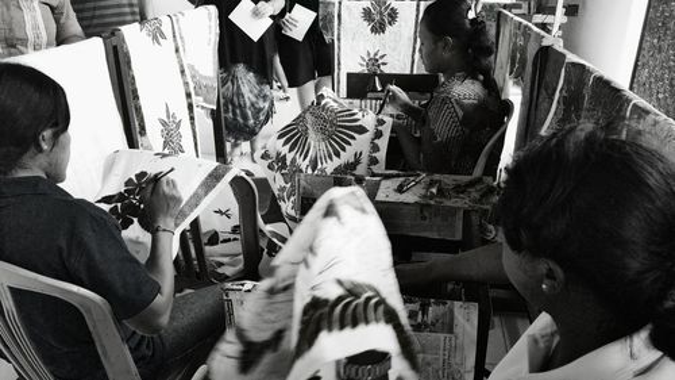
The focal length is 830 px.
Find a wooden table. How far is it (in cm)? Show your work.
Pixel: (412, 203)
Edge pixels: (299, 190), (486, 208)
Span in pixels = √((486 - 299)² + (208 - 190)²) = 188 px
True span ≈ 71.2 cm
Depth = focal length × true span / span in pixels = 830 × 71.2 / 188 = 314.3 cm
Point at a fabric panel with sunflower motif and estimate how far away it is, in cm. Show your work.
Pixel: (323, 146)
Edge pixels: (266, 173), (386, 119)
Span in pixels = √((386 - 266)² + (173 - 119)²) = 132 px
True span ≈ 59.6 cm
Depth = focal length × true span / span in pixels = 830 × 59.6 / 132 = 374.8 cm
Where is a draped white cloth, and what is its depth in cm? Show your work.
Pixel: (84, 110)
Edge pixels: (72, 45), (92, 199)
Span in pixels = √((92 - 72)² + (199 - 45)²) = 155 px
True span ≈ 58.8 cm
Depth = focal length × true span / span in pixels = 830 × 58.8 / 155 = 314.9 cm
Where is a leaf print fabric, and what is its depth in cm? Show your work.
Pixel: (161, 88)
Edge pixels: (146, 20), (174, 153)
Span in pixels = √((174 - 146)² + (153 - 20)²) = 136 px
True span ≈ 59.5 cm
Depth = focal length × true span / span in pixels = 830 × 59.5 / 136 = 363.1 cm
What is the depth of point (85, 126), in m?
3.12
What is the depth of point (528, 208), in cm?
193.0
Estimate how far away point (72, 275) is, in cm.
233.9
